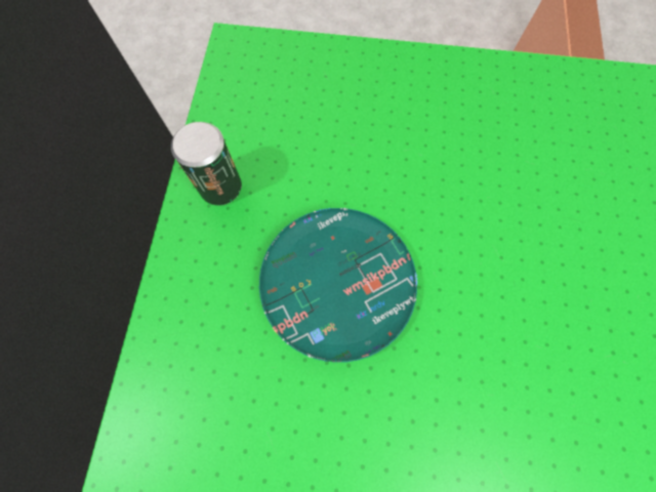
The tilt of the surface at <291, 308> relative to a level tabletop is 0°.
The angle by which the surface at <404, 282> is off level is 22°.
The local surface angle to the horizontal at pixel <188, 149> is 0°.
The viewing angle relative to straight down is 19°.
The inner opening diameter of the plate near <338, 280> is 21 centimeters.
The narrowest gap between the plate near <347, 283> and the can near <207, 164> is 9 centimeters.
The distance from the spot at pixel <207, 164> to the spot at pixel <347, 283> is 24 centimeters.
